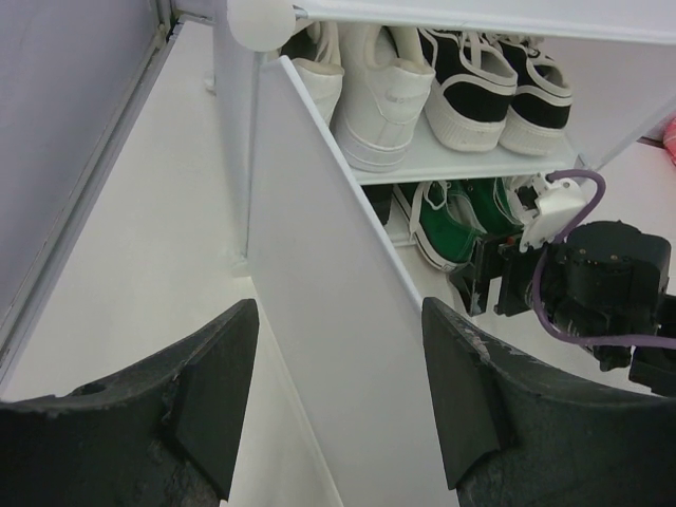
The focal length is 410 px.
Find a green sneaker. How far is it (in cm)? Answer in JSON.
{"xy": [487, 194], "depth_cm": 51.6}
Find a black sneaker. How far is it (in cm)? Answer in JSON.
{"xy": [472, 92], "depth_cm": 40.1}
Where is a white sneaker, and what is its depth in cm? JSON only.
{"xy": [388, 78], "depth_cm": 31.5}
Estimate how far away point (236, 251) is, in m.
0.500
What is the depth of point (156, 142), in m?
0.552
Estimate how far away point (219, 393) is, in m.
0.101
